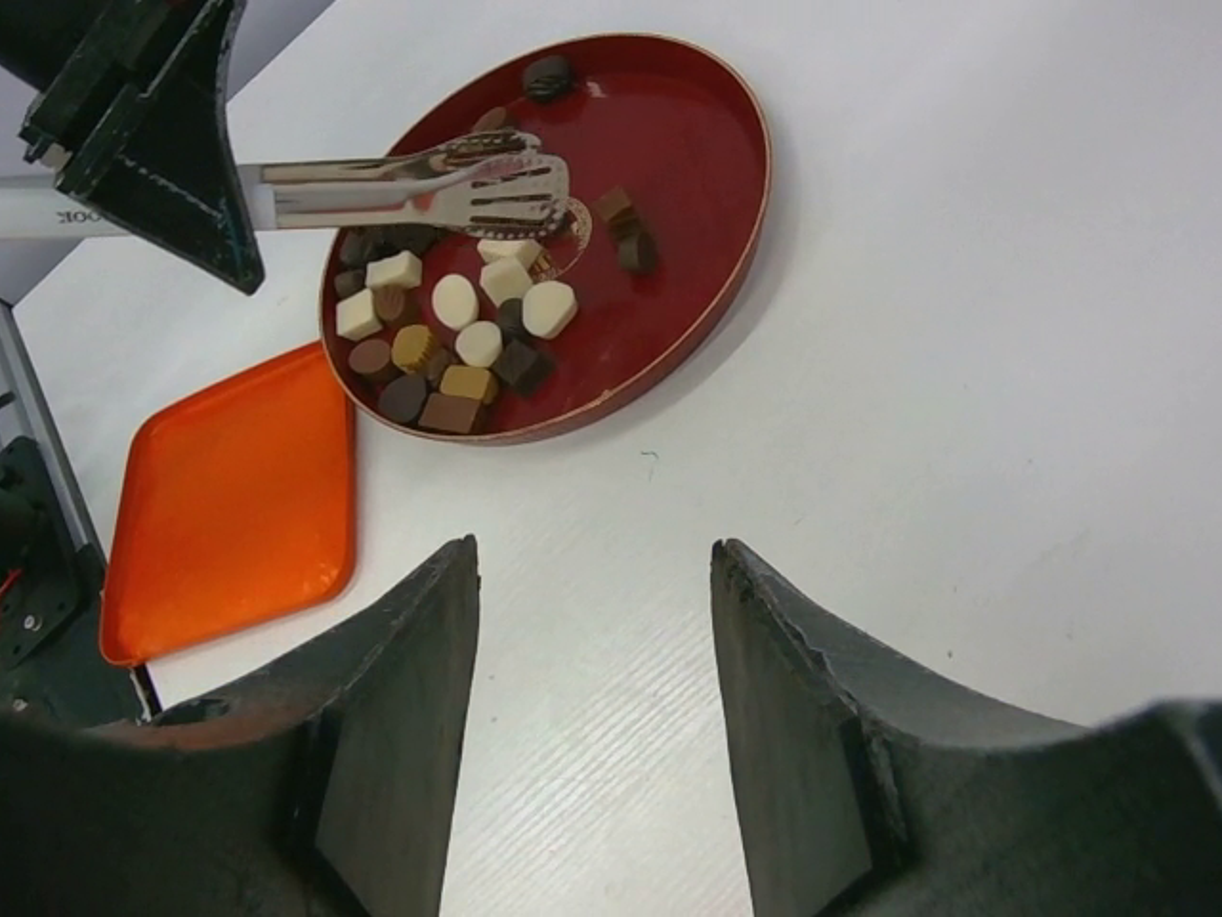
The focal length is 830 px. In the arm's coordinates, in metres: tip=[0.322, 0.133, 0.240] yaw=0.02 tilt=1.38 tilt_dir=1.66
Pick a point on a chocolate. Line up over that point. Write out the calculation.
Chocolate: pixel (451, 415)
Going straight down, the gripper lands at: (798, 744)
Error right in the picture ≈ -0.170 m
Error up in the picture ≈ 0.185 m
Picture right, in the arm's axes = (cos(yaw), sin(yaw)) = (cos(0.02), sin(0.02)) = (1.000, 0.020)
Picture up, in the arm's axes = (-sin(yaw), cos(yaw)) = (-0.020, 1.000)
Move = error right * picture right + error up * picture up = -0.170 * (1.000, 0.020) + 0.185 * (-0.020, 1.000) = (-0.174, 0.182) m
Goal = tip + move = (0.322, 0.133) + (-0.174, 0.182) = (0.148, 0.315) m
Length of the move = sqrt((-0.174)^2 + 0.182^2) = 0.252 m
Lined up to begin with (within 0.02 m)? 0.252 >= 0.02, so no
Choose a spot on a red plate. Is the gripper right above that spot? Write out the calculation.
Red plate: pixel (657, 132)
Going straight down, the gripper lands at: (798, 744)
Error right in the picture ≈ -0.045 m
Error up in the picture ≈ 0.370 m
Picture right, in the arm's axes = (cos(yaw), sin(yaw)) = (cos(0.02), sin(0.02)) = (1.000, 0.020)
Picture up, in the arm's axes = (-sin(yaw), cos(yaw)) = (-0.020, 1.000)
Move = error right * picture right + error up * picture up = -0.045 * (1.000, 0.020) + 0.370 * (-0.020, 1.000) = (-0.052, 0.369) m
Goal = tip + move = (0.322, 0.133) + (-0.052, 0.369) = (0.270, 0.502) m
Length of the move = sqrt((-0.052)^2 + 0.369^2) = 0.373 m
Lined up (within 0.02 m)? 0.373 >= 0.02, so no
